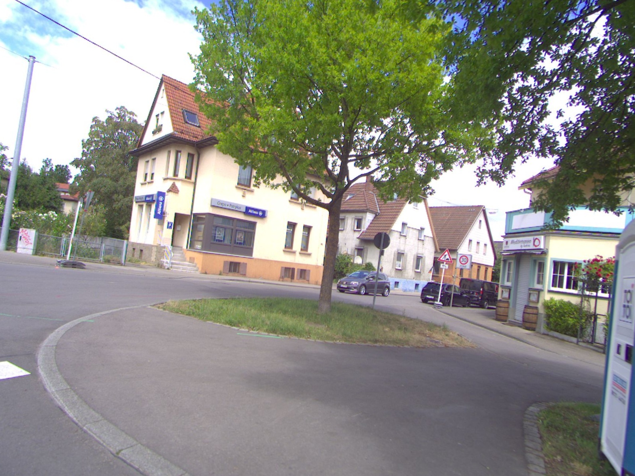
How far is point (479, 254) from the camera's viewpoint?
45510mm

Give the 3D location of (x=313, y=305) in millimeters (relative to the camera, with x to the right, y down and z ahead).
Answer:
(-136, 2048, 12323)

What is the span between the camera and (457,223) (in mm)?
45260

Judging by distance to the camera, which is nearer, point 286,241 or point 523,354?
point 523,354

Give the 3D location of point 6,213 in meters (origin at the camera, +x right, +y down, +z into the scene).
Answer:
(-13.74, -1.04, 17.21)

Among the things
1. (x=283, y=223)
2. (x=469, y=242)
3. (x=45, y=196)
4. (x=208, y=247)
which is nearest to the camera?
(x=208, y=247)

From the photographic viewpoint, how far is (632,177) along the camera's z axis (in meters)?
6.23

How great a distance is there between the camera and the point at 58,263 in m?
15.3

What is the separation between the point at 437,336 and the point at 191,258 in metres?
16.7

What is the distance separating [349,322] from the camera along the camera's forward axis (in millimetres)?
10201

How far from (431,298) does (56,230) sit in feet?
67.6

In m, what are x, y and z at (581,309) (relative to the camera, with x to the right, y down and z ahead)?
(9.34, 2.44, 13.91)

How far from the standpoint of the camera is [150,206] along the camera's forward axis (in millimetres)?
26394

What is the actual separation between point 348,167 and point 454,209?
41157 mm

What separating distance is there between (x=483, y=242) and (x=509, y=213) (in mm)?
29236

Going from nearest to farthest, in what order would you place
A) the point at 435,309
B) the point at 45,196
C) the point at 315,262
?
the point at 435,309 < the point at 315,262 < the point at 45,196

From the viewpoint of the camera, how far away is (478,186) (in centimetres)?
722

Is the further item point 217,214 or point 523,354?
point 217,214

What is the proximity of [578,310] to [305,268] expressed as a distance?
55.6 ft

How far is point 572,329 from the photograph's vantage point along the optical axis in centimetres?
1416

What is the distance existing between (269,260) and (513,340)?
15.6 metres

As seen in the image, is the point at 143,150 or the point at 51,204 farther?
the point at 51,204

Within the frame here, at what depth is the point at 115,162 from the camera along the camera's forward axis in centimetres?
4495
